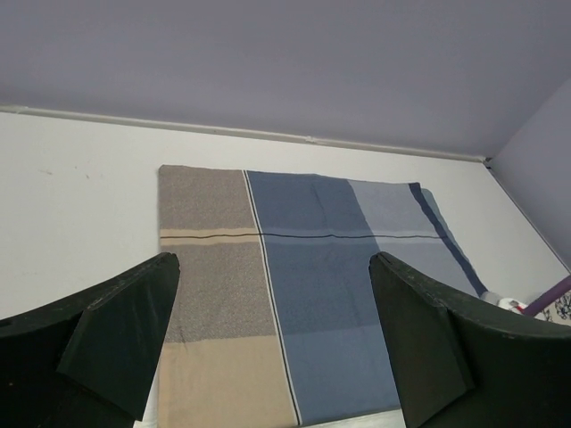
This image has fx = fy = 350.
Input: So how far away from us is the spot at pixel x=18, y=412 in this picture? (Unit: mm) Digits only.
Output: 65
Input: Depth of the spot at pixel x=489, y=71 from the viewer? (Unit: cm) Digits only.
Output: 73.2
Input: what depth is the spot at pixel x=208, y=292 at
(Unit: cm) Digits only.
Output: 45.6
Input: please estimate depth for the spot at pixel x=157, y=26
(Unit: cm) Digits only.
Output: 53.5
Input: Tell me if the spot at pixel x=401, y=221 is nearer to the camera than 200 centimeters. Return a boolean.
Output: true
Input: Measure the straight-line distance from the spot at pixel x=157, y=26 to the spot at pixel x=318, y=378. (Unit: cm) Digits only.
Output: 56.0
